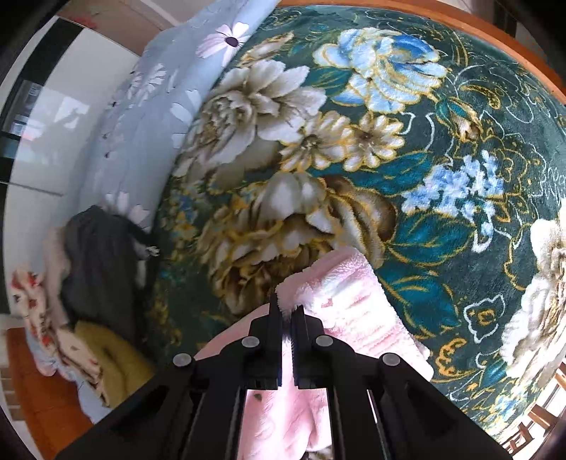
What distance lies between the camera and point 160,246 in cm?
32.3

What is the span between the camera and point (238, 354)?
0.072 metres

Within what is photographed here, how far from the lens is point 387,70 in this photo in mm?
188

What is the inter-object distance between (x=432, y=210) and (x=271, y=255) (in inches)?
6.80

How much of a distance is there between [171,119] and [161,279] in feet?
0.889

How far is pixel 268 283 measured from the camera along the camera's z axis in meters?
0.234

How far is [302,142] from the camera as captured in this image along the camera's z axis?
0.766ft

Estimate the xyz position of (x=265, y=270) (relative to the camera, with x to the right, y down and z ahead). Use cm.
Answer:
(-1.9, 3.1, 23.7)

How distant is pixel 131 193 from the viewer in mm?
315

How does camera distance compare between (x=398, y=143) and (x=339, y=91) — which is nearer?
(x=398, y=143)

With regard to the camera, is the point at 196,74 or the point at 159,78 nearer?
the point at 196,74

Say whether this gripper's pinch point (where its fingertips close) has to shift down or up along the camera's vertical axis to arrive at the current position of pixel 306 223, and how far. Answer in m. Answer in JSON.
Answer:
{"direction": "up", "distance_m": 0.057}

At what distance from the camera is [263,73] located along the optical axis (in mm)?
270

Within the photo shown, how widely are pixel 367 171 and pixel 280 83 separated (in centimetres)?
19.2

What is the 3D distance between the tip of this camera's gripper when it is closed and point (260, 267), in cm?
11.4

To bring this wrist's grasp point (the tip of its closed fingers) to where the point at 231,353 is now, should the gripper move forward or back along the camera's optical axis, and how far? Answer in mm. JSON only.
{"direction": "back", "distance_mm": 57}

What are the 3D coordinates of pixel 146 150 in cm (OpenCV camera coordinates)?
(-23.8, -16.3, 30.2)

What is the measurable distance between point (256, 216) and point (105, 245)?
0.269 meters

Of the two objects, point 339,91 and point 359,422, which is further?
point 339,91

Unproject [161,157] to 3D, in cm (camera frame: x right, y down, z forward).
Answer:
(-20.4, -14.5, 30.7)

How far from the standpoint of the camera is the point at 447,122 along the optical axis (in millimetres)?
158

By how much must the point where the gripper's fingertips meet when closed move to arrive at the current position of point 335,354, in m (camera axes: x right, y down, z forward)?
(0.018, 0.004, -0.059)

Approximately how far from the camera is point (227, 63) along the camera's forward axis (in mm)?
298

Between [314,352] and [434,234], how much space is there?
0.539ft

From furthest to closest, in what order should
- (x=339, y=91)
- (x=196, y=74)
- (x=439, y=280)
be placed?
(x=196, y=74)
(x=339, y=91)
(x=439, y=280)

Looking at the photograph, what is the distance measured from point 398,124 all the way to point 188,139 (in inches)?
12.82

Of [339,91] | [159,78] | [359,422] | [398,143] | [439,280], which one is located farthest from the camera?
[159,78]
